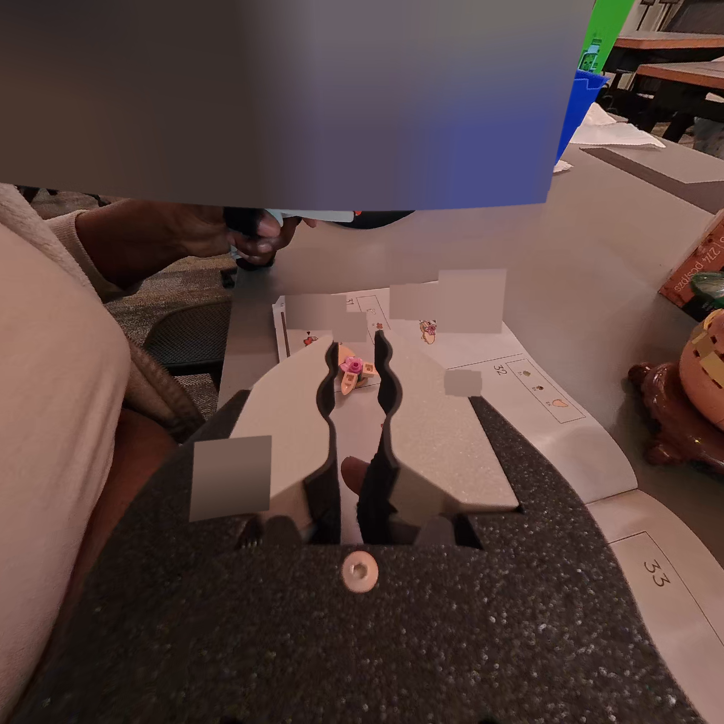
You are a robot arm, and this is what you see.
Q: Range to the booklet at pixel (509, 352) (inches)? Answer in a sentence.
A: It's 8.8 inches away.
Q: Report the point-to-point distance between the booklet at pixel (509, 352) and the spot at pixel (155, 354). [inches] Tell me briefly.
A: Roughly 12.5 inches in a straight line.
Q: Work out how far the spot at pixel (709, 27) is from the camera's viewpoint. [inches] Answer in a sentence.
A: I'd estimate 73.5 inches.
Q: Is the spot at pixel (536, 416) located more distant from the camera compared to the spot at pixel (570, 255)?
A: No.
